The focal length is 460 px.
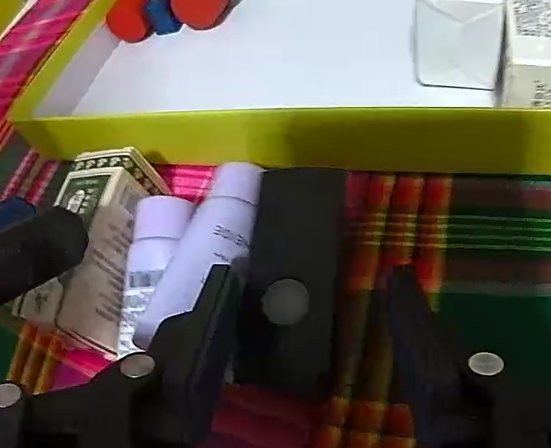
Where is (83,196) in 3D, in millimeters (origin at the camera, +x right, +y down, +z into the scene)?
(-70, -8, 158)

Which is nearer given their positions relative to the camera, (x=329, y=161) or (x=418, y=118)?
(x=418, y=118)

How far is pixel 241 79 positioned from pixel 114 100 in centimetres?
7.9

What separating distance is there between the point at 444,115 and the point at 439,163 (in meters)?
0.023

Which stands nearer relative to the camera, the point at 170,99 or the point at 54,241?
the point at 54,241

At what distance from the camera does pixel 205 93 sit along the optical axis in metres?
0.213

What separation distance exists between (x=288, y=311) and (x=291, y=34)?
149 mm

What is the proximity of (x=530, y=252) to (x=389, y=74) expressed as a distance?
0.095 m

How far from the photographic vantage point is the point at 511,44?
12.5 cm

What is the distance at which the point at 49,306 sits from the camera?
13.7 cm

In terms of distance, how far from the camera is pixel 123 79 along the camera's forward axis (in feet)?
0.806

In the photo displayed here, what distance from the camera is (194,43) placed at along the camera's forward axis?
24.0 centimetres

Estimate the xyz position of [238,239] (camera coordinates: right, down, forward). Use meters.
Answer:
(-0.011, 0.005, 0.141)

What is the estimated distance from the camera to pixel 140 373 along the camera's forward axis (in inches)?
3.13

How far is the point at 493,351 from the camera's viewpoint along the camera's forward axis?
118 mm

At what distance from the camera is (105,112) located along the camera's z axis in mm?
235

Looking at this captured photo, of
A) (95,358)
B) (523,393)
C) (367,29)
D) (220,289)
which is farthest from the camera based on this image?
(367,29)

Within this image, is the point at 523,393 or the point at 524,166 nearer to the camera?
the point at 523,393

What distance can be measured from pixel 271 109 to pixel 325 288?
0.197 ft

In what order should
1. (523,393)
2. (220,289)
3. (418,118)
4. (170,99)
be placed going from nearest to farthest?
1. (523,393)
2. (220,289)
3. (418,118)
4. (170,99)

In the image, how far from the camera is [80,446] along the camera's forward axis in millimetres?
62

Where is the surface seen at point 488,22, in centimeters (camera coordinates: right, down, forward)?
(7.1, -6.6, 13.1)
